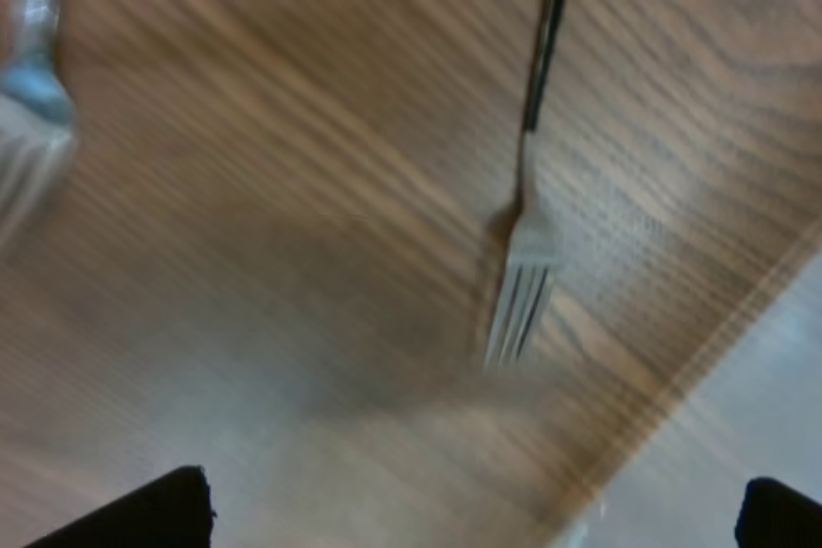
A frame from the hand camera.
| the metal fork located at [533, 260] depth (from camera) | 8 inches |
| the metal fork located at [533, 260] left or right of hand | right |
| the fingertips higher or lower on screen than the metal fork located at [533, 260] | lower |
